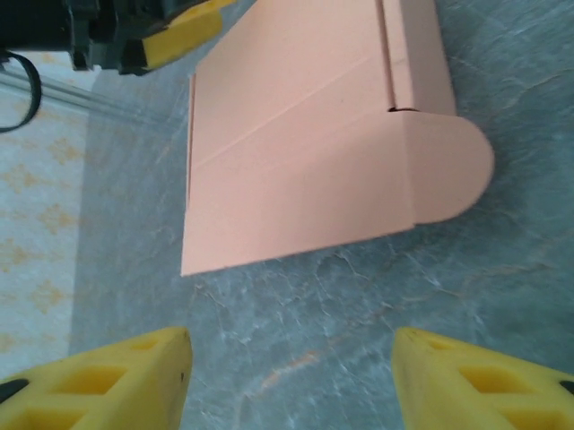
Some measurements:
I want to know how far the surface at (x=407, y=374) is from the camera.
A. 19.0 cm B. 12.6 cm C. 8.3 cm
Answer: C. 8.3 cm
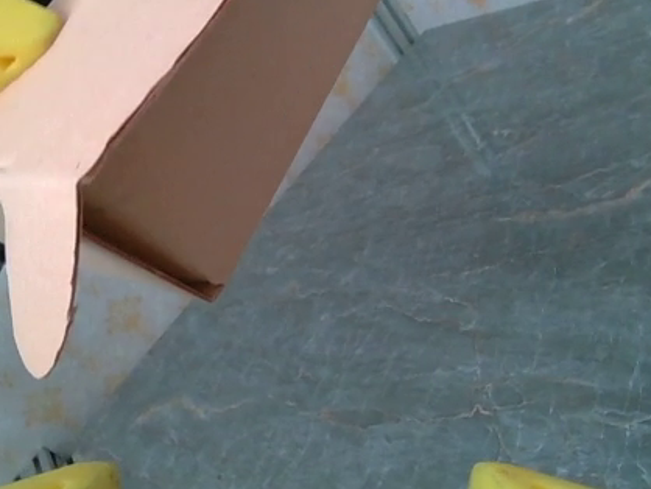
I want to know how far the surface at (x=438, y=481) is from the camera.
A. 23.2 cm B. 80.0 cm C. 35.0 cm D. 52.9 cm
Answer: C. 35.0 cm
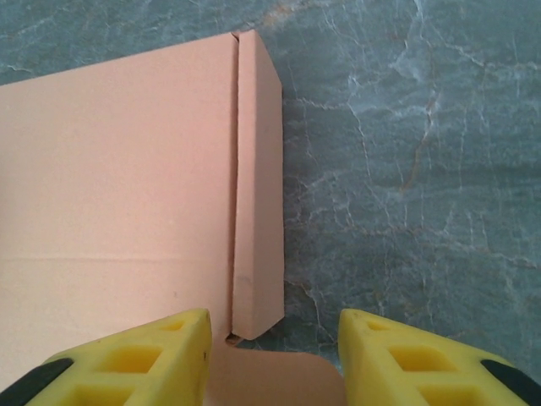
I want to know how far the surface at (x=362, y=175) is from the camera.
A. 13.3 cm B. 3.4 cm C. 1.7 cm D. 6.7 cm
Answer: A. 13.3 cm
